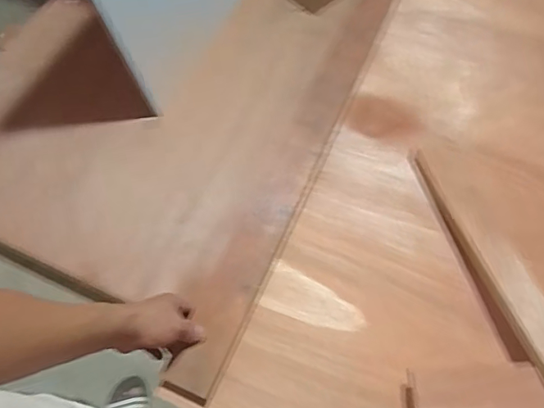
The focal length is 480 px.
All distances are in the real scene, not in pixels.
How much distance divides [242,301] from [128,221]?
3.063ft

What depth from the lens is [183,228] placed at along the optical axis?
1.438m

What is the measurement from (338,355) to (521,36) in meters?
0.695

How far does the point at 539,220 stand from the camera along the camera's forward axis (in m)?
0.714

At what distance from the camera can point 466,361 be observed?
610 mm

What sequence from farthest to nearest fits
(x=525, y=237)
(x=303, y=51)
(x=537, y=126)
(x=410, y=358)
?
1. (x=303, y=51)
2. (x=537, y=126)
3. (x=525, y=237)
4. (x=410, y=358)

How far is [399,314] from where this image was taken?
2.196 feet

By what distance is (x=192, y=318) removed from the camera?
2.202ft

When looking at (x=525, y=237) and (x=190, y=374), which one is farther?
(x=525, y=237)

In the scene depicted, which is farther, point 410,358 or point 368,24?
point 368,24

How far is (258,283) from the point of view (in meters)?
0.694

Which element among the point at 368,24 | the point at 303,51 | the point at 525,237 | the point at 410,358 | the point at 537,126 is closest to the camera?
the point at 410,358

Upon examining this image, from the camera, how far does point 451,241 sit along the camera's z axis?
28.11 inches

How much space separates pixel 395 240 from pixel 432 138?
0.195 m

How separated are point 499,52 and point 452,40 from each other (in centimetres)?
8.9

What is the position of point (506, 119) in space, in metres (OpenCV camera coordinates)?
(0.413, -0.149, 0.825)

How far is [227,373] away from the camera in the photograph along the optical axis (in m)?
0.650

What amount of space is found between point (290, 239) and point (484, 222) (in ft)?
0.963

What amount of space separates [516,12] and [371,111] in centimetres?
38.4

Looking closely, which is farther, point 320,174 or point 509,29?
point 509,29

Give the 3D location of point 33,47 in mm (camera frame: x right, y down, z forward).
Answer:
(-944, -622, 1904)

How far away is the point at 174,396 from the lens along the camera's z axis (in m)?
0.642

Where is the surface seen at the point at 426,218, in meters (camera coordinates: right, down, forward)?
(0.240, 0.022, 0.737)
